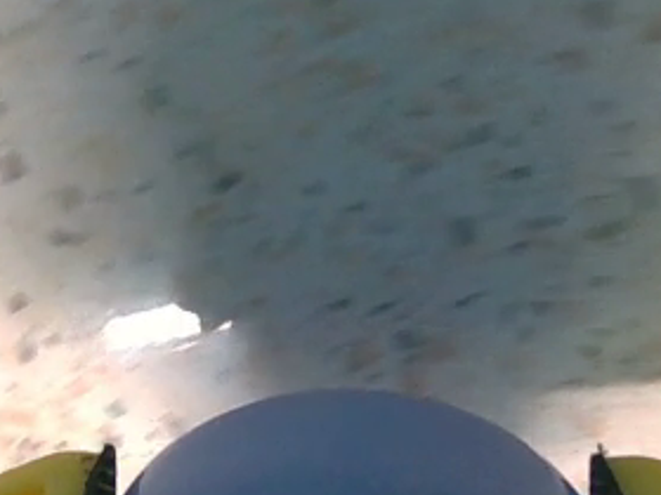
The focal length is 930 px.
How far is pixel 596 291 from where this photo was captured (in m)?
0.101

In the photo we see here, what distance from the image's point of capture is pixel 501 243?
100 mm

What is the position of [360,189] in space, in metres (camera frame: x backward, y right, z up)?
(-0.099, 0.003, 0.006)

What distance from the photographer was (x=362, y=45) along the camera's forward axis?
9.1 centimetres

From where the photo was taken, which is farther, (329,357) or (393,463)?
(329,357)

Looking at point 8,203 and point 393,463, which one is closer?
point 393,463

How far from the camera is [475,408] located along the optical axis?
112 mm

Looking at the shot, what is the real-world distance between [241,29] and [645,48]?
40mm

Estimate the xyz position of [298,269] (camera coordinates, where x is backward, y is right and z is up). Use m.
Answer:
(-0.105, -0.004, -0.002)

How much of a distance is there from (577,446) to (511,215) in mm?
33

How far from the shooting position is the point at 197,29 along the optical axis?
92 millimetres

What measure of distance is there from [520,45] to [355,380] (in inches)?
1.78

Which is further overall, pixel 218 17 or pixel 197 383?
pixel 197 383

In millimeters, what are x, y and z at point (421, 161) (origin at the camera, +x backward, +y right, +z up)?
(-96, 10, 9)

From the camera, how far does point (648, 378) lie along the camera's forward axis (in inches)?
4.18

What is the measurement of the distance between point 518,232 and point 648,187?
0.014 metres

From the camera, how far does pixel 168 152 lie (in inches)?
3.93

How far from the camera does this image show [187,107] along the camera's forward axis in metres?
0.097

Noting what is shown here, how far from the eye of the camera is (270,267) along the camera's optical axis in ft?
0.346
